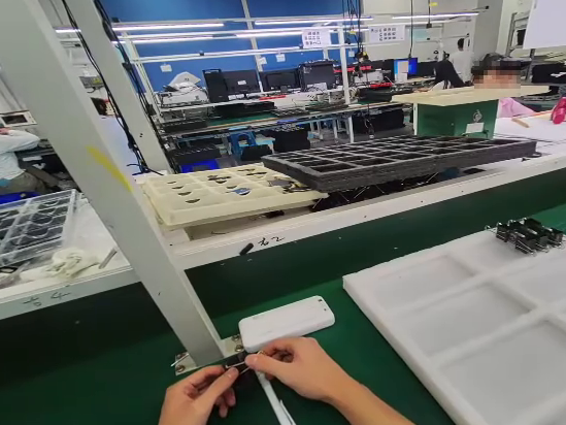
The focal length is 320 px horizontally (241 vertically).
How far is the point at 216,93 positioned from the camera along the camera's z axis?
3.504m

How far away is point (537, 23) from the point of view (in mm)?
846

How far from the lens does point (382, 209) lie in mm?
524

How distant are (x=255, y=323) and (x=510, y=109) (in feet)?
5.938

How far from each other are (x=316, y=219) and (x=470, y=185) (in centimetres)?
30.8

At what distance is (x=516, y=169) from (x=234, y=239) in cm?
58.7

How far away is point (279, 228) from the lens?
49.2 centimetres

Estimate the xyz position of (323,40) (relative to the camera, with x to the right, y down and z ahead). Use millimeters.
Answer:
(426, -2406, 3153)

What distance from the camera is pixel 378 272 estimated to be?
0.616m

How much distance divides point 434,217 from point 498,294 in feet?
2.342

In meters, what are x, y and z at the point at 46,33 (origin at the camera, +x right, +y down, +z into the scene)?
(-0.182, -0.184, 0.256)

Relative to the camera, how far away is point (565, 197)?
1519 mm

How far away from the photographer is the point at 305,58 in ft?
10.558

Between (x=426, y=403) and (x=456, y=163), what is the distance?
16.88 inches

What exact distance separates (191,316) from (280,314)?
0.523ft

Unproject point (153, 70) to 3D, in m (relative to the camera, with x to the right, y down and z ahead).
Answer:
(-1.343, -1.971, 3.375)

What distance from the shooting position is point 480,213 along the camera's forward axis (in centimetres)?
128.5

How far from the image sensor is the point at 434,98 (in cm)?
69.5
